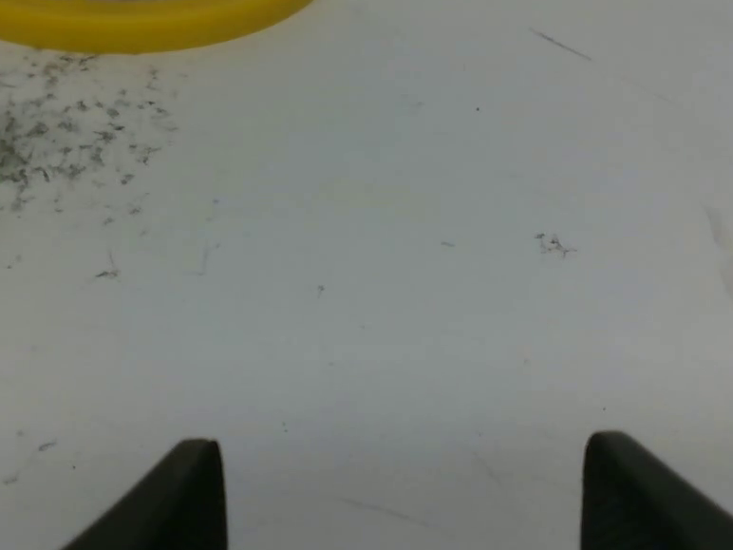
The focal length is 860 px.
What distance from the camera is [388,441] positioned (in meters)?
0.254

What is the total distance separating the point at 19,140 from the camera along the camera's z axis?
13.75 inches

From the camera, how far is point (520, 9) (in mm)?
454

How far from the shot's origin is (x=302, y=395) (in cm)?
26.4

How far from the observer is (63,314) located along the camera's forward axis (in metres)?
0.282

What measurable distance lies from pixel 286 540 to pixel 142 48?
0.260m

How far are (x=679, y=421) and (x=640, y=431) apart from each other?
0.014 metres

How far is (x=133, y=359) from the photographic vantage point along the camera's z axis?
270 mm

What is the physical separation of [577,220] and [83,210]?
187mm

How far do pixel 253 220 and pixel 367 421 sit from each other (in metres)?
0.100

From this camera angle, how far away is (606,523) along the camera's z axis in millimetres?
107

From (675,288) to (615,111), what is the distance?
112 millimetres

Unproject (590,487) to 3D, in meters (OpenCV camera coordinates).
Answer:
(0.030, 0.028, 0.114)

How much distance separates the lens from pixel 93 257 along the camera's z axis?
0.992 ft

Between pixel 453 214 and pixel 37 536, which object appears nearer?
pixel 37 536

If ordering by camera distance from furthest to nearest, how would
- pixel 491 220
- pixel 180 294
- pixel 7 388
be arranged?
pixel 491 220 > pixel 180 294 > pixel 7 388

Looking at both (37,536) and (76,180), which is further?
(76,180)

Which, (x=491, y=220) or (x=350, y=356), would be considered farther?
(x=491, y=220)

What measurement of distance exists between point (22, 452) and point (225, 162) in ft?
0.476

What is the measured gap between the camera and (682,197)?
346 millimetres

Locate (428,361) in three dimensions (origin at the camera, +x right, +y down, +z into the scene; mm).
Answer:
(20, 28, 276)

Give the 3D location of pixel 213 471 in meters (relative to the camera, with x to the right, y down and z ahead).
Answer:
(-0.019, 0.025, 0.109)

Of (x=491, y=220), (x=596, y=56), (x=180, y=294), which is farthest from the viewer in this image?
(x=596, y=56)
